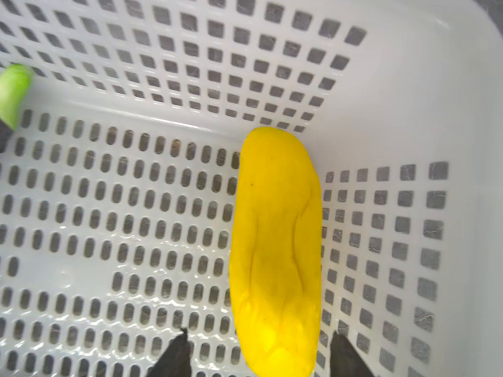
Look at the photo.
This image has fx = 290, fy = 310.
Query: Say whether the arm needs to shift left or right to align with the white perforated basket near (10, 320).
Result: left
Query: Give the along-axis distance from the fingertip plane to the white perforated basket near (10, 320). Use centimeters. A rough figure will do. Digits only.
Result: 6
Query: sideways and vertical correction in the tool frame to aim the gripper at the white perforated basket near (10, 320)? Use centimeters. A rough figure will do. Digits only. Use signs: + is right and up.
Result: -14, -5
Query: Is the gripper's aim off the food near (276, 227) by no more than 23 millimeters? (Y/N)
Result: Y.
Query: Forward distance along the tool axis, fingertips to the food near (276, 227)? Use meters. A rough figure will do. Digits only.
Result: 0.06
